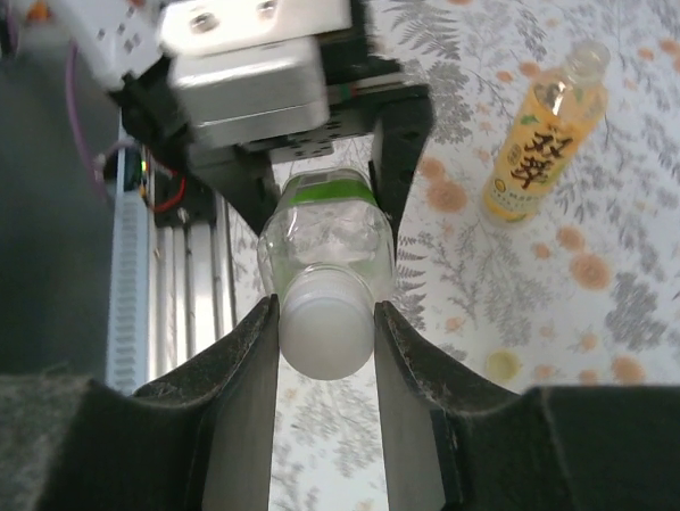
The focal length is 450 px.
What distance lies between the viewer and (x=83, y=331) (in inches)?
18.25

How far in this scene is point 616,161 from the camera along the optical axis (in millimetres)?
540

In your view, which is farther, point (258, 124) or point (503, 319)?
point (503, 319)

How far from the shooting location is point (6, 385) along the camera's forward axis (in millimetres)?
35

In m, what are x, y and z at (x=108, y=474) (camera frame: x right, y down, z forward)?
(-0.022, 0.020, 0.041)

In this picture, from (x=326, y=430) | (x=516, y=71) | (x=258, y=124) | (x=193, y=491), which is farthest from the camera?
(x=516, y=71)

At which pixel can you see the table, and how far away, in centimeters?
(616, 321), 45.6 centimeters

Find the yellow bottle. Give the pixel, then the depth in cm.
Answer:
(533, 139), 38.1 cm

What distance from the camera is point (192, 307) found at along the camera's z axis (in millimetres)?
474

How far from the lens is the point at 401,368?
0.296 ft

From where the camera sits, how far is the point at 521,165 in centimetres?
41.3

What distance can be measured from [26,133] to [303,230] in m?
0.586

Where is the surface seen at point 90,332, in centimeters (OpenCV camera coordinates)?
(-26.2, 8.1, 46.3)

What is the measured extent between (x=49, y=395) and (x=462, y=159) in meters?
0.556

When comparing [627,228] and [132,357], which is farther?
[627,228]

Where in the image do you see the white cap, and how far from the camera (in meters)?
(326,338), 0.145 meters

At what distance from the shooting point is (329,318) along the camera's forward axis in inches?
5.63

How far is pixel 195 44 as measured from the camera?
123mm

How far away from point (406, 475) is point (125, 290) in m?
0.467

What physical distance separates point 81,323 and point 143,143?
0.201m
